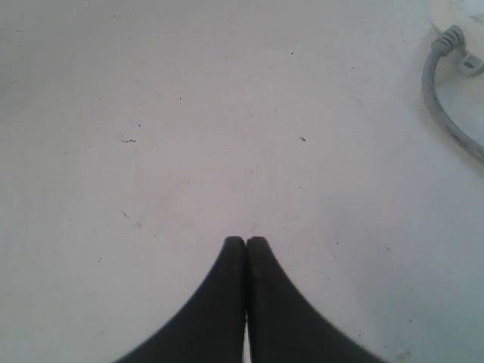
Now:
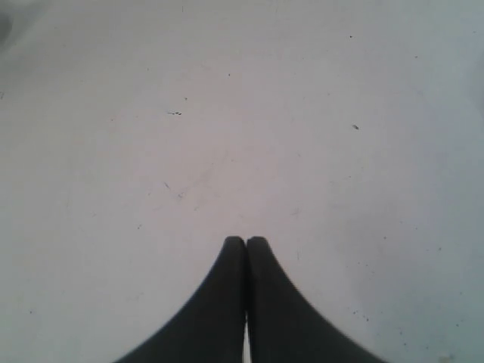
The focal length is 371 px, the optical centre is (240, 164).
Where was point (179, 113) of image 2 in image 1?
[133, 141]
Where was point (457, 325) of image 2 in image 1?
[410, 321]
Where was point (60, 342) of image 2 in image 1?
out of view
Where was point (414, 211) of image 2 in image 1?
[362, 214]
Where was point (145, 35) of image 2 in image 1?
[95, 66]
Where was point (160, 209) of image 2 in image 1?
[120, 240]
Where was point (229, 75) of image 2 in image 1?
[180, 98]
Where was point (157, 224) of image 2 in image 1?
[118, 255]
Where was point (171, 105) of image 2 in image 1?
[124, 133]
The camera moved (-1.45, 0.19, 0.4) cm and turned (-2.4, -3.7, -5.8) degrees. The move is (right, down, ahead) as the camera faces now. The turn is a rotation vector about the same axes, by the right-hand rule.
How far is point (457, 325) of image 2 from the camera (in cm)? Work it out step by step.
In image 1: (410, 321)
Lens distortion: small
Corrected for the turn = (410, 321) rotated by (2.4, 3.7, 5.8) degrees = (420, 325)
Shift in x = 420 - 457 = -37 px
Pixels from centre = 420 - 240 = 180 px
Depth = (focal length · move right - pixels from centre · move ahead) / shift = (371 · (-1.45) - 180 · 0.4) / (-37) = (-537.95 - 72) / (-37) = -609.95 / (-37) = 16.5 cm
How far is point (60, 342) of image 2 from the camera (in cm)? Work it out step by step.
In image 1: out of view, so can't triangulate
Depth ≈ 24.3 cm
